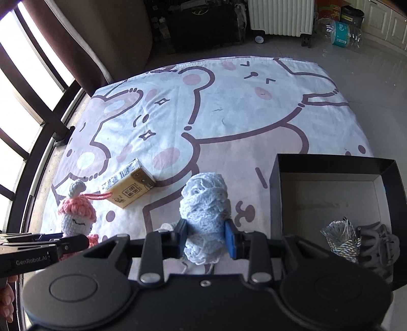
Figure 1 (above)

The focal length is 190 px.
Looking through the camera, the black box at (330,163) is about 20.3 cm away.
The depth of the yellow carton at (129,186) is 25.8 cm.
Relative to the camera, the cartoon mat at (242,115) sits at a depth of 33.0 cm.
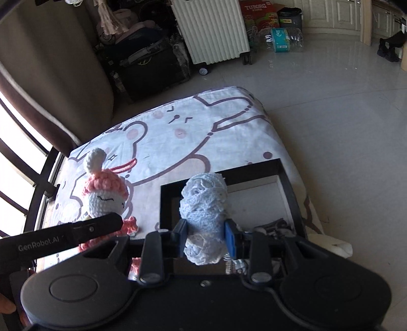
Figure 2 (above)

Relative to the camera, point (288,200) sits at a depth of 26.3 cm.
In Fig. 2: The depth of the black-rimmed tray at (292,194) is 23.6 cm.
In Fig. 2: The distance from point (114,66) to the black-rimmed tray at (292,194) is 120.7 cm.
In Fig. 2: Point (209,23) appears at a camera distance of 74.7 cm.
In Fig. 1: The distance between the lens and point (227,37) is 75.8 cm.
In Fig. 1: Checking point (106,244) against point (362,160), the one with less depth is point (106,244).
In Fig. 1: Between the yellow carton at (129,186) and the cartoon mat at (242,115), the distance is 22.7 cm.
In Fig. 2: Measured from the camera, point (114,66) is 93.2 cm away.
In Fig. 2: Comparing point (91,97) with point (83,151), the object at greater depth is point (91,97).
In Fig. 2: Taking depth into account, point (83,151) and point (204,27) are 84.0 cm apart.
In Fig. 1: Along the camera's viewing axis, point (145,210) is 27.5 cm out.
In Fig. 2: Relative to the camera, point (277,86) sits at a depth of 76.3 cm.
